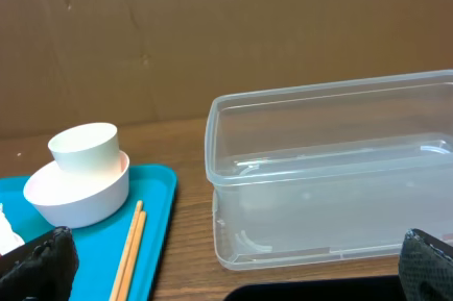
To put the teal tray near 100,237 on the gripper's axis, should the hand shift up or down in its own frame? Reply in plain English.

In gripper coordinates, pointing straight at the teal tray near 100,237 requires the gripper to move down.

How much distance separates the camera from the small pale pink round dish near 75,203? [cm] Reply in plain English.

Relative to the camera, the small pale pink round dish near 75,203 sits at a depth of 35.5cm.

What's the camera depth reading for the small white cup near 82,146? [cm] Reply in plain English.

The depth at the small white cup near 82,146 is 40.1cm.

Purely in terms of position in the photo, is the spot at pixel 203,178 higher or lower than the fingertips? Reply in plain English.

In the photo, the spot at pixel 203,178 appears higher than the fingertips.

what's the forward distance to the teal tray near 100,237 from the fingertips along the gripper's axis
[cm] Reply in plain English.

In the gripper's forward direction, the gap from the tips to the teal tray measures 21.0cm.

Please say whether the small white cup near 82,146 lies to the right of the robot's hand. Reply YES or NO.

NO

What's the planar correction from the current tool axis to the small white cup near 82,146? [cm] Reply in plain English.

Aligning the claw with the small white cup near 82,146 in gripper coordinates takes 18.4cm left and 12.1cm down.

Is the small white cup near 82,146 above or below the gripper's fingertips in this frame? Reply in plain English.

The small white cup near 82,146 appears above the gripper's fingertips in the frame.

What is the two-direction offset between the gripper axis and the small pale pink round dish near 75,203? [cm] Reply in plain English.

To center the small pale pink round dish near 75,203 on the tool axis, the gripper moves 17.1cm left and 15.5cm down.

